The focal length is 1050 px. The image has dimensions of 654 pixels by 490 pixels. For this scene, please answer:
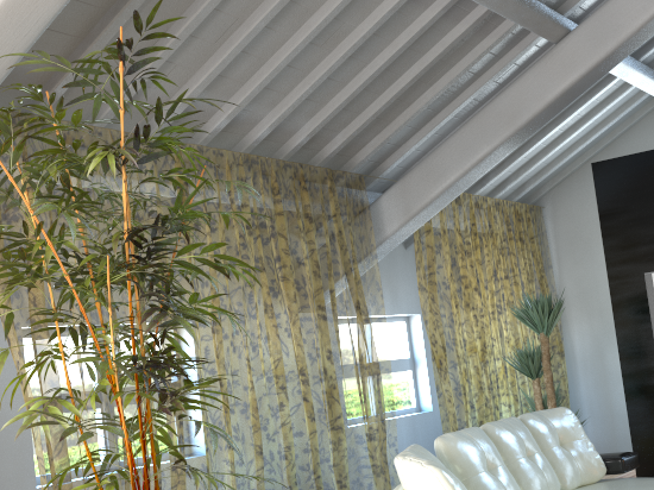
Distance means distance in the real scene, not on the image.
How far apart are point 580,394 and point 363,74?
16.4 ft

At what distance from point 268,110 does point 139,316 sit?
2.95 meters

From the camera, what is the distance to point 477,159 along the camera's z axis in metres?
7.58

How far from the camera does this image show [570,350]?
10.5 meters

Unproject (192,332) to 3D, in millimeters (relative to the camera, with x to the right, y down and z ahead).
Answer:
(-469, 304, 3657)

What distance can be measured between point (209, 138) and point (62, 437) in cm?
327

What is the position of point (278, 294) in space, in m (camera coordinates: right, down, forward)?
(-0.45, 0.47, 9.90)

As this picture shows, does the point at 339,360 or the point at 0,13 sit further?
the point at 339,360

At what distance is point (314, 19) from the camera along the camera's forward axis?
6.02 m

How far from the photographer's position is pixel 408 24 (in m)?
6.64

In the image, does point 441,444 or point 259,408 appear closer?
point 441,444

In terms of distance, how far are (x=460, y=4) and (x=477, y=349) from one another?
43.1ft

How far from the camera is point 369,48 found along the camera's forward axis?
6648mm

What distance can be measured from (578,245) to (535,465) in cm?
589

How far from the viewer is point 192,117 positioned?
630cm

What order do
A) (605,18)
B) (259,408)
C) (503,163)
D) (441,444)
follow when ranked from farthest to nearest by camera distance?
1. (259,408)
2. (503,163)
3. (605,18)
4. (441,444)

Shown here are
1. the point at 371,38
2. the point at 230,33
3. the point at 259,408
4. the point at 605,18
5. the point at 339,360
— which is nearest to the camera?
the point at 230,33

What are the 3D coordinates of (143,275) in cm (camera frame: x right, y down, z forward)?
(-70, 12, 401)

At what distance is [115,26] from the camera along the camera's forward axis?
5.15m

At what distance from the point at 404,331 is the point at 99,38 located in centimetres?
558

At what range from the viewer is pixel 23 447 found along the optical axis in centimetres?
595

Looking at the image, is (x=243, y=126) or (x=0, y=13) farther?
(x=243, y=126)

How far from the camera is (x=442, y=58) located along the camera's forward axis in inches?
286
